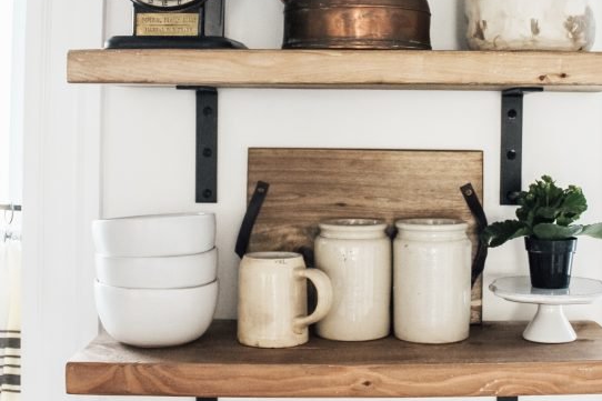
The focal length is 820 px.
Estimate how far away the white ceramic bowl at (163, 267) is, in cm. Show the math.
Edges: (95, 272), (217, 268)
True span ~ 15.2 cm
Apparent span = sqrt((217 - 95)**2 + (272 - 268)**2) = 122 px
Depth = focal length * true span / apparent span = 820 * 15.2 / 122 = 102.2 cm
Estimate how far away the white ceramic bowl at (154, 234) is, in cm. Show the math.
Edges: (93, 242), (216, 231)
True span ~ 15.4 cm
Apparent span = sqrt((216 - 93)**2 + (242 - 231)**2) = 123 px
Depth = focal length * true span / apparent span = 820 * 15.4 / 123 = 102.7 cm
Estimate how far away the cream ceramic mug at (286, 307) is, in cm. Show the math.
Edges: (284, 252), (284, 348)
True span ~ 12.4 cm
Apparent span = 348 - 252 = 96 px
Depth = focal length * true span / apparent span = 820 * 12.4 / 96 = 105.9 cm
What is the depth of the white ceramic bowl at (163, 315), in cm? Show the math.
Edges: (95, 309), (215, 308)
True span ~ 15.0 cm
Apparent span = sqrt((215 - 95)**2 + (309 - 308)**2) = 120 px
Depth = focal length * true span / apparent span = 820 * 15.0 / 120 = 102.5 cm
